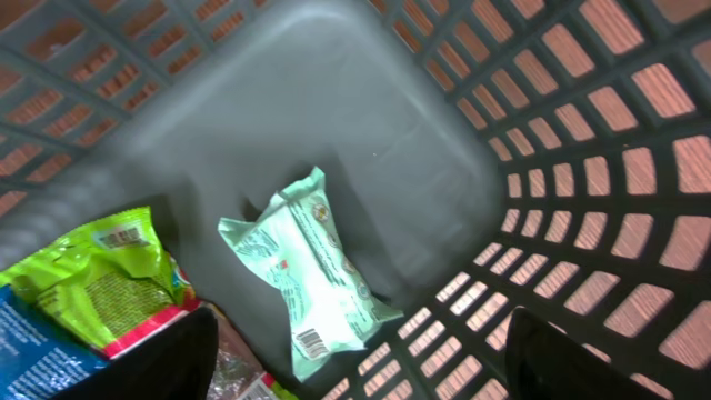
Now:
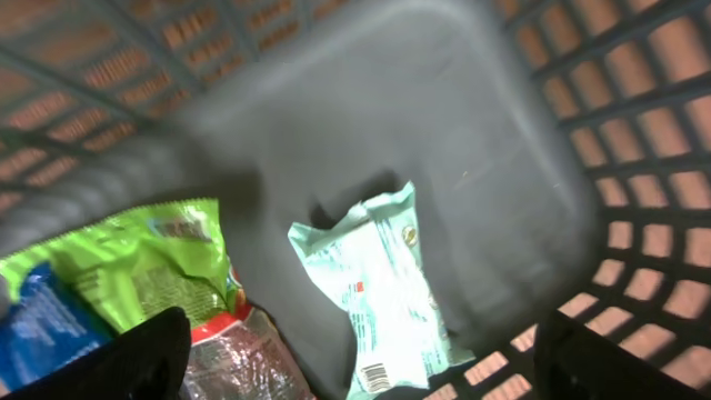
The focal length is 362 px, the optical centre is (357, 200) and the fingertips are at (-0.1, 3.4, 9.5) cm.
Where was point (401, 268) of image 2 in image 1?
[316, 242]
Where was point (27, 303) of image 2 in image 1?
out of view
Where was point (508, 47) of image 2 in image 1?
[392, 39]
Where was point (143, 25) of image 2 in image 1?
[49, 67]
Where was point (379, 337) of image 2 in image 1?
[306, 305]
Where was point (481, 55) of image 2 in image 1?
[371, 48]
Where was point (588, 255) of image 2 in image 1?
[496, 209]
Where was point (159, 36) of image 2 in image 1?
[65, 75]
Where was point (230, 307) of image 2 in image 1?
[178, 301]
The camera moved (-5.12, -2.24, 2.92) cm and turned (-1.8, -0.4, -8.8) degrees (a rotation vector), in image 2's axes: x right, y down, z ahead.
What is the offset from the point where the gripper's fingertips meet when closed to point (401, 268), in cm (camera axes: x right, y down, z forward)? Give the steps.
Match in image 1: (316, 242)
Lens distortion: small
Corrected for the turn = (316, 242) rotated by (1.8, 0.4, 8.8) degrees = (314, 224)
Parallax in x = 314 - 401 = -87 px
Pixels from centre = 314 - 357 = -43 px
Depth = (focal length * move right - pixels from centre * move ahead) / parallax = (362 * (-5.12) - (-43) * 2.92) / (-87) = (-1853.44 - (-125.56)) / (-87) = -1727.88 / (-87) = 19.9 cm
Right of the camera = (x - centre x) * depth / focal length = (401 - 357) * 19.9 / 362 = 2.4 cm
Down from the camera = (y - centre y) * depth / focal length = (268 - 200) * 19.9 / 362 = 3.7 cm
Offset = (right, down, depth) - fingertips = (2.4, 3.7, 19.9) - (-0.1, 3.4, 9.5) = (2.5, 0.3, 10.4) cm
Would the fingertips close on that exact spot? no
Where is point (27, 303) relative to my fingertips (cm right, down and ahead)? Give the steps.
Match in image 1: out of view, so can't triangulate
Estimated depth ~ 18.6 cm
Right of the camera ~ -17.2 cm
Down from the camera ~ 5.4 cm
Offset = (right, down, depth) - fingertips = (-17.2, 5.4, 18.6) - (-0.1, 3.4, 9.5) = (-17.1, 2.0, 9.1) cm
Would the fingertips close on that exact spot? no
